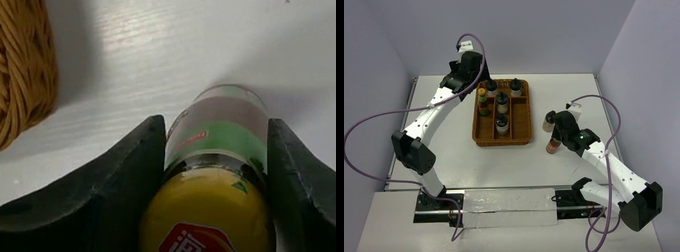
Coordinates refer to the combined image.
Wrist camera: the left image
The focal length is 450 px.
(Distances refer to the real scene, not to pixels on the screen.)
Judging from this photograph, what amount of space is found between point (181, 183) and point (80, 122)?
21.4cm

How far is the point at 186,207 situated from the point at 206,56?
19.2 centimetres

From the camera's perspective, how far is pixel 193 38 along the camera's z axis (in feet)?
0.941

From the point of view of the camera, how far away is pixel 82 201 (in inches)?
3.30

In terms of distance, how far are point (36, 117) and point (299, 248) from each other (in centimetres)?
23.8

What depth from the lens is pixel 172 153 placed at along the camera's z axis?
14.1cm

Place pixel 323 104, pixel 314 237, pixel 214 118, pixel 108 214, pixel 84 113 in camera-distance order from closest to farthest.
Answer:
1. pixel 314 237
2. pixel 108 214
3. pixel 214 118
4. pixel 323 104
5. pixel 84 113

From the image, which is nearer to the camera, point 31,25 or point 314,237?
point 314,237

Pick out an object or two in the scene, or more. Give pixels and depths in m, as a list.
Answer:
- yellow-cap bottle (206, 242): 0.106 m

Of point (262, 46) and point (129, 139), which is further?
point (262, 46)

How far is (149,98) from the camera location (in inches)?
11.81

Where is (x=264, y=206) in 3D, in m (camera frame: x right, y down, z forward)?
(0.024, 0.020, 0.110)

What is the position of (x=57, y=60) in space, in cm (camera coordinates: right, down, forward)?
(-7.2, -4.5, 31.0)

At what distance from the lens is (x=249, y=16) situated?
27.6 cm

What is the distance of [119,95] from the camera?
0.999ft

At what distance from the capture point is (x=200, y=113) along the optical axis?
0.170 metres

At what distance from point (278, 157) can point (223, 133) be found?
3.7 centimetres

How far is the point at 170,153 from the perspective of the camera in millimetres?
144
